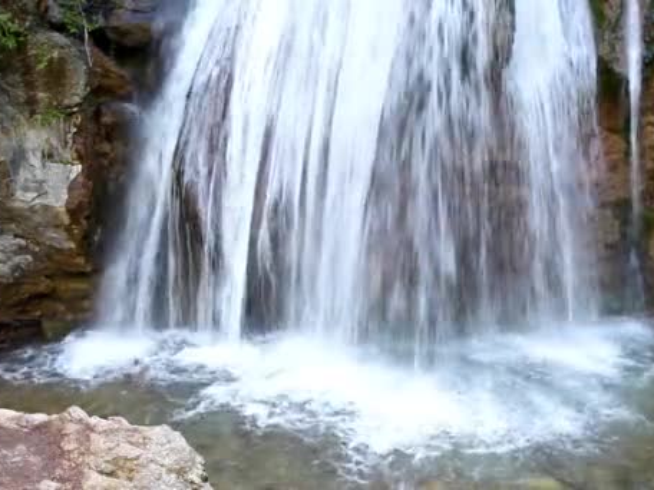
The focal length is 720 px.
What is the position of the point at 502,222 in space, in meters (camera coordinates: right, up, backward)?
(1.50, 0.19, -6.25)

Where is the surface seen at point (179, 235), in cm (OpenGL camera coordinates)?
(-130, 8, -634)

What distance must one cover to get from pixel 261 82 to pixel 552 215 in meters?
2.80

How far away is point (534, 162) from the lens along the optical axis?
6365 mm

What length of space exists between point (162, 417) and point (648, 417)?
318 cm

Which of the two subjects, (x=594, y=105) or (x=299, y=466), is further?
(x=594, y=105)

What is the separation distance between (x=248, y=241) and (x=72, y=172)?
1.61m

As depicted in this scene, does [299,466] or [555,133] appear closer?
[299,466]

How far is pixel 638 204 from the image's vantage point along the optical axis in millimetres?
6769

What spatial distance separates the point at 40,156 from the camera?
5.96 metres

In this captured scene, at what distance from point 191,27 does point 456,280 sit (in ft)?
11.2

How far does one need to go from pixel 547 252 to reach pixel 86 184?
4.04 metres

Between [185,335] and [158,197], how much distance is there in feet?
4.16

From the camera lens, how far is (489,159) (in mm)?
6162

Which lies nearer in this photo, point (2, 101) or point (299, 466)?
point (299, 466)

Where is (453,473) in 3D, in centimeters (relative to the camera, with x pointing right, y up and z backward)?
(71, -129, -412)

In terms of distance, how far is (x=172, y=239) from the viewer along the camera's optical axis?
20.9 feet

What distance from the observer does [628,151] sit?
668 cm

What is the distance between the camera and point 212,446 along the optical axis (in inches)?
173

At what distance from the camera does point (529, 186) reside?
633cm

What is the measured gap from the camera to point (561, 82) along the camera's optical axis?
6497 millimetres
